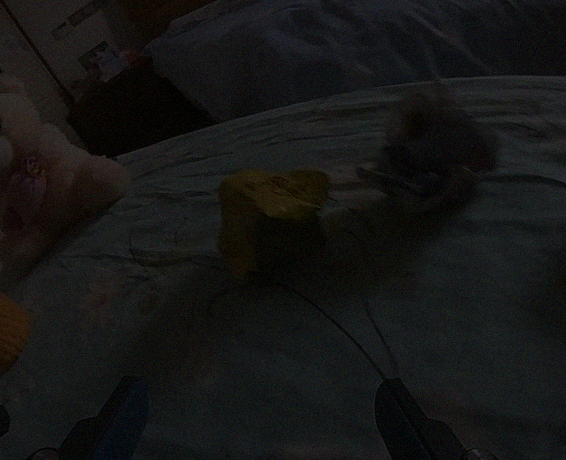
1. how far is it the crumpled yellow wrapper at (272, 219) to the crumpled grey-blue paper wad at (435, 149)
around 8.9cm
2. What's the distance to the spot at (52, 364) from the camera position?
around 22.5cm
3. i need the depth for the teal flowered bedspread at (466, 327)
around 13.3cm
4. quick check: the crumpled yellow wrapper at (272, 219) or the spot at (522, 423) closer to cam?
the spot at (522, 423)
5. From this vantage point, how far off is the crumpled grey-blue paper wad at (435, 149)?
around 17.6cm
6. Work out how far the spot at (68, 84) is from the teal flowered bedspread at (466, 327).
around 243.3cm
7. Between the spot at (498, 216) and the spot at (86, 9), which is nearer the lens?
the spot at (498, 216)
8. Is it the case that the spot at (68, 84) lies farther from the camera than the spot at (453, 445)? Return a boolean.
true
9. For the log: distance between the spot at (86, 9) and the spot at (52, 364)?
around 235.0cm
